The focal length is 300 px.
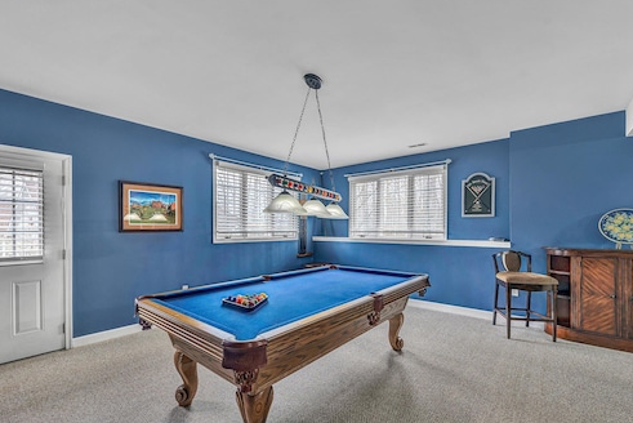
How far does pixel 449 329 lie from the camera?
3720 mm

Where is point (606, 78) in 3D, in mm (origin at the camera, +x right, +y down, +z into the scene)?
(2502, -1131, 2748)

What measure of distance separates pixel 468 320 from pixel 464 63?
3.27 m

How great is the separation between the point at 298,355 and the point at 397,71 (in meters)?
2.32

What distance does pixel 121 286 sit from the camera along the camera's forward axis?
3.41 metres

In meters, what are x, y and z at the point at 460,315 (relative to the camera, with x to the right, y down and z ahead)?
(2.14, 1.57, 4.37)

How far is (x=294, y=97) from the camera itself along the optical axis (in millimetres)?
3047

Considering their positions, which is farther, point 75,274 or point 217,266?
point 217,266

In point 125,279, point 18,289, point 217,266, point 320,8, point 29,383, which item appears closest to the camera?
point 320,8

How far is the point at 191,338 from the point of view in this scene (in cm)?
155

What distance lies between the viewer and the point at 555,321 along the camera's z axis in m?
3.32

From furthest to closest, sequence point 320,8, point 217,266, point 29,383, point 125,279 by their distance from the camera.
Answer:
1. point 217,266
2. point 125,279
3. point 29,383
4. point 320,8

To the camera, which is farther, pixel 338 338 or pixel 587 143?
pixel 587 143

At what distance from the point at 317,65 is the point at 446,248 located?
3.50 metres

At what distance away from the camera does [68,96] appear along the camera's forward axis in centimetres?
298

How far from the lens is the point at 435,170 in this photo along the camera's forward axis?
4.95 meters

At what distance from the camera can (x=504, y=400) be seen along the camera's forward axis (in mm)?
2141

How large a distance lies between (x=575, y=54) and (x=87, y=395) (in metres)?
4.51

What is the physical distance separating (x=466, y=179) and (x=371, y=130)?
5.75ft

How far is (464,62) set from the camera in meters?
2.47

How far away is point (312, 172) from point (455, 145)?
8.99 ft

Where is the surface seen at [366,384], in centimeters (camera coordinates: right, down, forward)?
(41, 145, 236)

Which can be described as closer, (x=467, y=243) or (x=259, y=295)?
(x=259, y=295)
